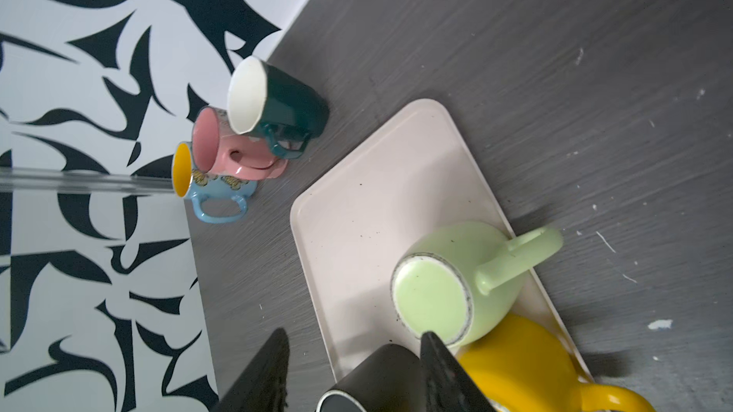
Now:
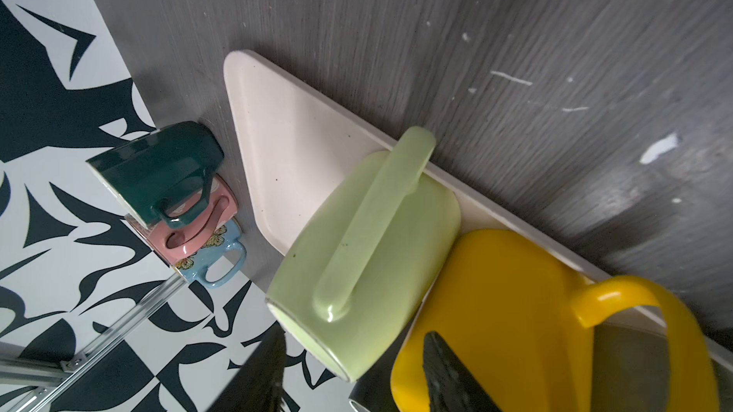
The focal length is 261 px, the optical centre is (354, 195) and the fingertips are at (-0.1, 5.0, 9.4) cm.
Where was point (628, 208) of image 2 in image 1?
[626, 350]
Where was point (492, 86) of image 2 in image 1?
[592, 238]
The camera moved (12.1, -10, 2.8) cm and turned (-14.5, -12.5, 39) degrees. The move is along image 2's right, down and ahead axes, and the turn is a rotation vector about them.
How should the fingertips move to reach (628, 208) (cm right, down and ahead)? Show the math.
Match in image 1: (626, 350)
Lens distortion: small, but non-square pixels can throw off triangulation
Estimated depth ≈ 11.1 cm
Right of the camera = (x - centre x) × depth / focal length = (628 - 354) × 11.1 / 261 = 11.7 cm
Down from the camera = (y - centre y) × depth / focal length = (208 - 195) × 11.1 / 261 = 0.6 cm
Offset = (right, down, depth) - fingertips = (11.7, 0.6, 11.1) - (-0.1, 5.0, 9.4) = (11.8, -4.4, 1.7) cm
Would the fingertips close on that exact spot? no
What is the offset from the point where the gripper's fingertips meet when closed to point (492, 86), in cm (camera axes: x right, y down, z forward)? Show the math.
Match in image 1: (592, 238)
Lens distortion: small
With the camera's turn undone = (592, 238) rotated by (14.5, 12.5, -39) degrees = (686, -65)
Disparity in x = 686 - 492 = 194 px
Pixels from centre = 686 - 354 = 332 px
Depth = (focal length × move right - pixels from centre × move ahead) / disparity = (261 × 12.1 - 332 × 2.8) / 194 = (3158.1 - 929.6) / 194 = 2228.5 / 194 = 11.5 cm
Right of the camera ≈ 6.1 cm
Down from the camera ≈ -4.5 cm
Offset = (right, down, depth) - fingertips = (6.1, -4.5, 11.5) - (-0.1, 5.0, 9.4) = (6.2, -9.5, 2.1) cm
Would the fingertips close on that exact spot? no
